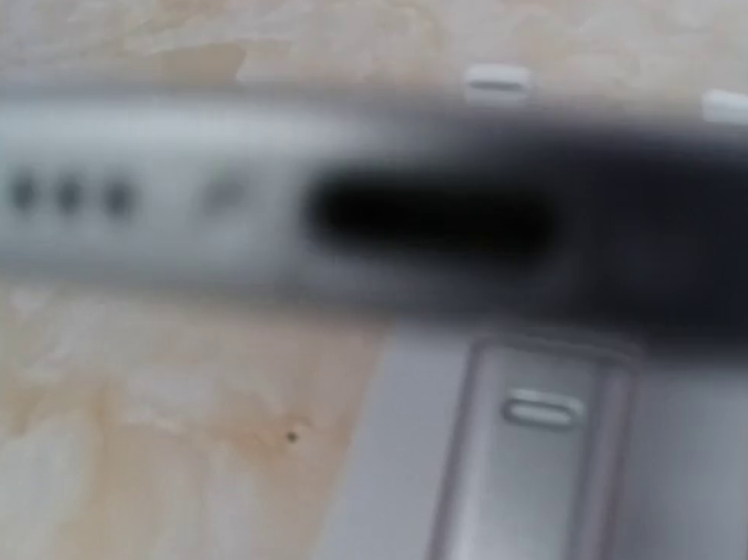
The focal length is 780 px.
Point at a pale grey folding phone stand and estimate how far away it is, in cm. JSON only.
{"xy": [527, 559], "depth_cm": 8.4}
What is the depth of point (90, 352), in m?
0.153
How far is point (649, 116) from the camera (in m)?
0.181
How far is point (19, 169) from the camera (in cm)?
19.0
